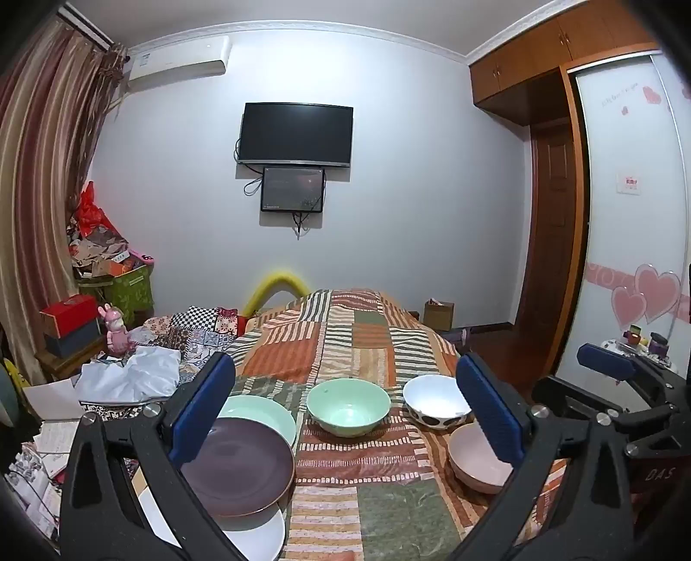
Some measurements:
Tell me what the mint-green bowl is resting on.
The patchwork bed cover
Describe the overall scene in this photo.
A bedroom is seen from behind dark gripper arms with blue pads, facing a bed with a patterned patchwork cover. Several bowls and plates are laid out on the bed, and two screens and an air conditioner are mounted on the pale wall. Curtains and piles of belongings are on the left, with a wardrobe decorated with hearts on the right.
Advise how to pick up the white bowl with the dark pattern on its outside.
Grip the rim gently and keep it level
the dark purple round plate at (242, 465) or the mint-green plate at (263, 416) nearer to camera
The dark purple round plate.
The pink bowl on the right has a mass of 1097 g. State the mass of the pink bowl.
The pink bowl has a mass of 1097 g.
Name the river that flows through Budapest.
The Danube
